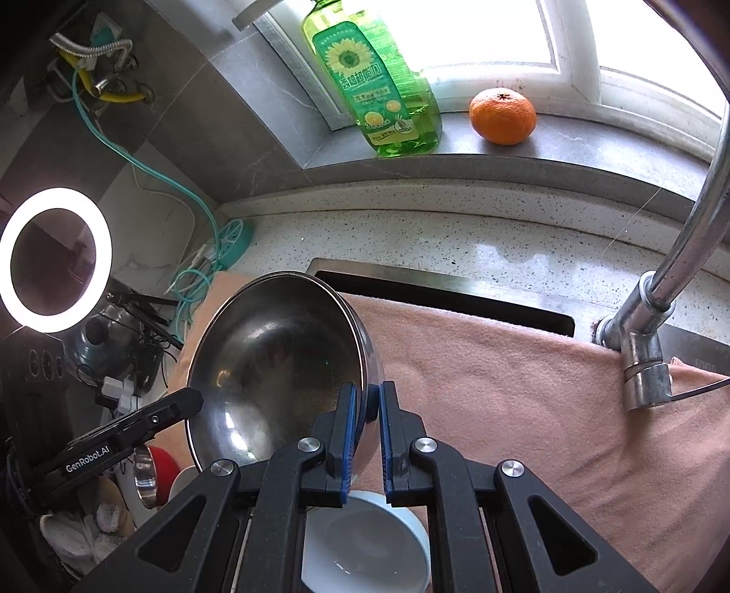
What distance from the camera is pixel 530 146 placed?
22.3 centimetres

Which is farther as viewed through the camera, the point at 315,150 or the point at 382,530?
the point at 315,150

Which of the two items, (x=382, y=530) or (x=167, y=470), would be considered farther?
(x=167, y=470)

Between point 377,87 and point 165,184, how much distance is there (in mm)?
550

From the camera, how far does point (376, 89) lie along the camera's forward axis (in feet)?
0.701

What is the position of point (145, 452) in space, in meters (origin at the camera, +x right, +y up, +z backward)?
(-0.358, -0.219, -0.311)

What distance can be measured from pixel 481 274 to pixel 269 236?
15.40 inches

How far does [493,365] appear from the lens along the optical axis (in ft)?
0.703

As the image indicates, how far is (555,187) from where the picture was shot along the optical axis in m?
0.232

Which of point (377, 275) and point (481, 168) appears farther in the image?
point (377, 275)

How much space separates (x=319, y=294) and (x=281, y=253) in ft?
1.103

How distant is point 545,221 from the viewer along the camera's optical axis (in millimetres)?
268

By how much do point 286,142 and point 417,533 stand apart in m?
0.476

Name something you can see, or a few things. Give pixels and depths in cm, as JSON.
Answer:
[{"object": "white bowl", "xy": [365, 543], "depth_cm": 16.8}]

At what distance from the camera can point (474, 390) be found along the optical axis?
213 mm

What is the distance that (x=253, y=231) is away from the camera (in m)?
0.544

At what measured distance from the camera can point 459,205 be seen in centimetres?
32.1

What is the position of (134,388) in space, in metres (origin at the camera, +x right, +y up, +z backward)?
(-0.588, -0.181, -0.517)
